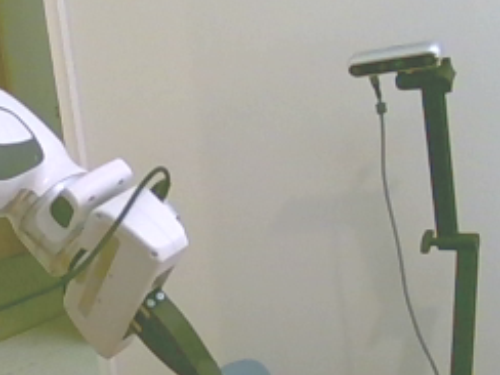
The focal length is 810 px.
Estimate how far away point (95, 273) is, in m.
0.714
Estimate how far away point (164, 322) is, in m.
0.684
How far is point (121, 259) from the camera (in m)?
0.663
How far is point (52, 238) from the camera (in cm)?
68.9
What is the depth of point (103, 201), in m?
0.640
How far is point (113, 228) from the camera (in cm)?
64.7
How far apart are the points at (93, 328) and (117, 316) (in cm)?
5.6
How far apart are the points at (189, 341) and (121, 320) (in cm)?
6.7
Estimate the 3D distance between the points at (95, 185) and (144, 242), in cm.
6.7
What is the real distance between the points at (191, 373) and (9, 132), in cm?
25.1
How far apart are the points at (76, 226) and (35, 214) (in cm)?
4.7
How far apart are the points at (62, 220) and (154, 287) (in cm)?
9.7
